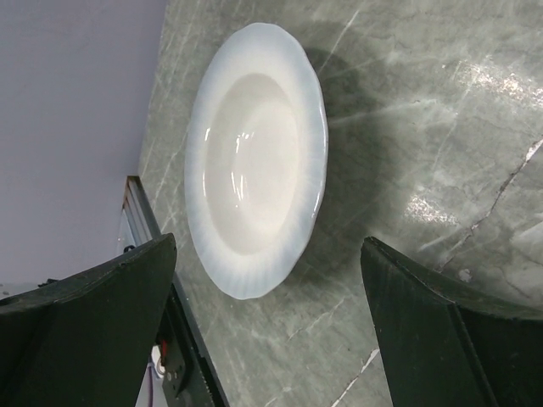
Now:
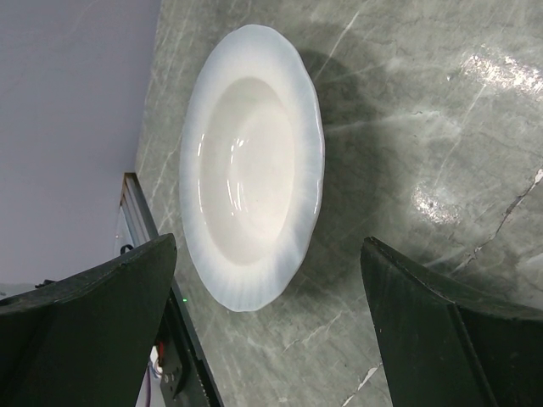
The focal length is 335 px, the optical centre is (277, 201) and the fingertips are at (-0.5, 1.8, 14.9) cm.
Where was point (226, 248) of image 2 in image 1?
[231, 238]
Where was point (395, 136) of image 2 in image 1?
[395, 124]
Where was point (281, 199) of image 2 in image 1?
[284, 190]
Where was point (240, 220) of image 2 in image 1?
[244, 212]
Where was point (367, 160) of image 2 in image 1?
[368, 149]
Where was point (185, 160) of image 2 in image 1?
[190, 156]
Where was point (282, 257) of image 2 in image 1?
[285, 246]
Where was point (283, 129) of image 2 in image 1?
[287, 123]
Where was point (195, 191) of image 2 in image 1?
[200, 184]
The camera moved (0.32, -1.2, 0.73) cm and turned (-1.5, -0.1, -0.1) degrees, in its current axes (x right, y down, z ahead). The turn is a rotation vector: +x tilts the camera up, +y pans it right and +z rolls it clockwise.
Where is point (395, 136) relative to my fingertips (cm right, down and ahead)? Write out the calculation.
Same point in image 1: (395, 124)
Lens distortion: small
Corrected for the turn = (395, 124) rotated by (1.5, 0.1, 0.1) degrees = (397, 115)
Disparity in y = 115 - 136 = -21 px
Pixels from centre = 115 - 201 = -86 px
Depth = (focal length * move down - pixels from centre * move ahead) / disparity = (335 * (-1.2) - (-86) * 0.73) / (-21) = (-402 - (-62.78)) / (-21) = -339.22 / (-21) = 16.2 cm
Right of the camera = (x - centre x) * depth / focal length = (395 - 277) * 16.2 / 335 = 5.7 cm
Down from the camera = (y - centre y) * depth / focal length = (136 - 201) * 16.2 / 335 = -3.1 cm
Offset = (right, down, depth) - fingertips = (5.7, -3.1, 16.2) - (-0.5, 1.8, 14.9) = (6.2, -4.9, 1.3) cm
Is that point where the fingertips would close? no
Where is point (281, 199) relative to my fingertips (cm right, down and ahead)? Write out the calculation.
Same point in image 1: (284, 190)
Lens distortion: small
Corrected for the turn = (284, 190) rotated by (1.5, 0.1, 0.1) degrees = (285, 181)
Disparity in y = 181 - 199 = -18 px
Pixels from centre = 181 - 201 = -20 px
Depth = (focal length * move down - pixels from centre * move ahead) / disparity = (335 * (-1.2) - (-20) * 0.73) / (-18) = (-402 - (-14.6)) / (-18) = -387.4 / (-18) = 21.5 cm
Right of the camera = (x - centre x) * depth / focal length = (281 - 277) * 21.5 / 335 = 0.3 cm
Down from the camera = (y - centre y) * depth / focal length = (199 - 201) * 21.5 / 335 = -0.1 cm
Offset = (right, down, depth) - fingertips = (0.3, -0.1, 21.5) - (-0.5, 1.8, 14.9) = (0.8, -1.9, 6.6) cm
Is that point where the fingertips would close? no
